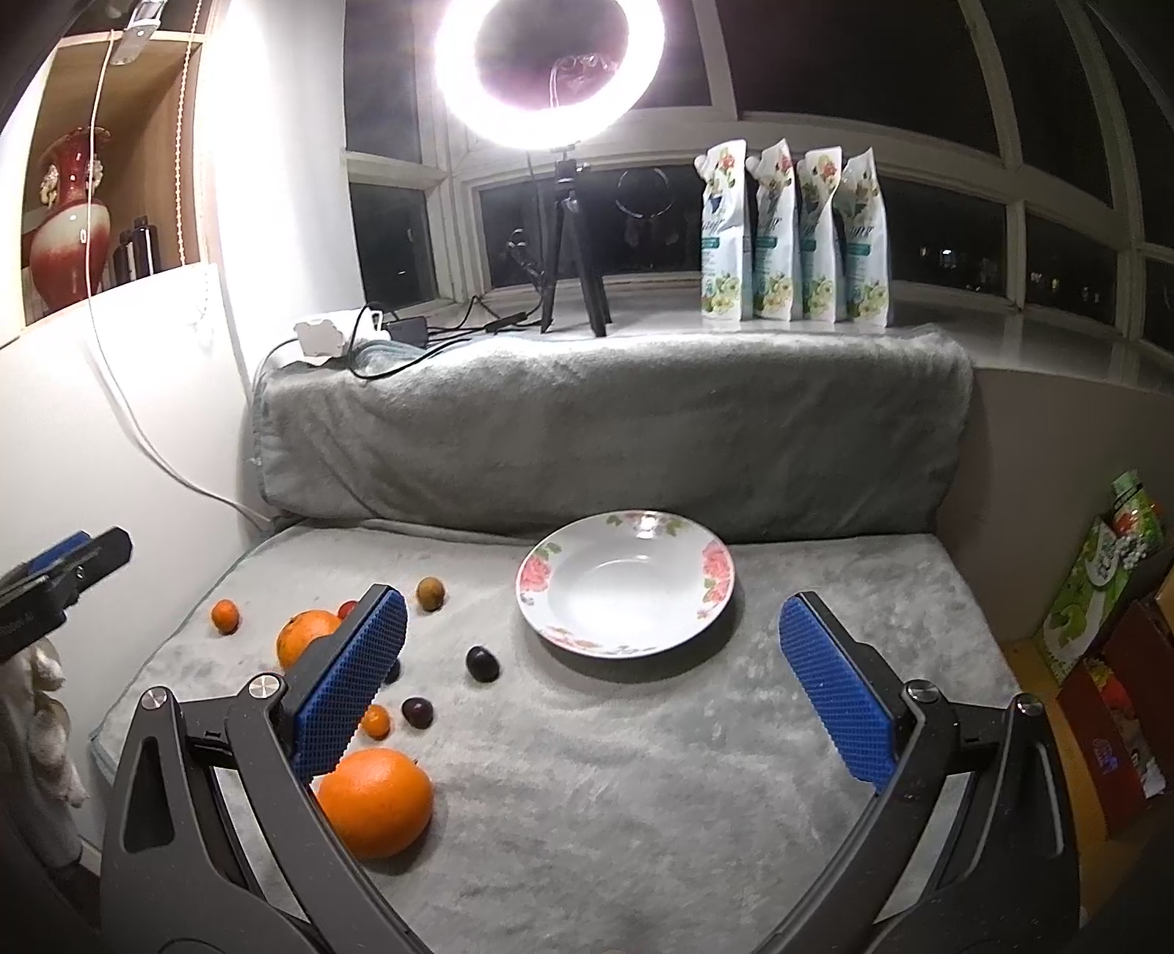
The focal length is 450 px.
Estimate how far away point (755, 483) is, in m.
0.405
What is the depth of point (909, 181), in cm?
79.3
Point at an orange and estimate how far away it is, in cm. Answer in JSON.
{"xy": [312, 624], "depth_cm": 30.7}
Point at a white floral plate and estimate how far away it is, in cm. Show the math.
Pixel: (629, 584)
Opposite edges: (515, 590), (734, 579)
Apparent size = √((734 − 515)² + (590 − 579)²) = 219 px
True size ≈ 17.9 cm
Distance = focal length × true size ÷ apparent size = 450 × 17.9 ÷ 219 = 36.8 cm
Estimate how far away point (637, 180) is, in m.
0.982
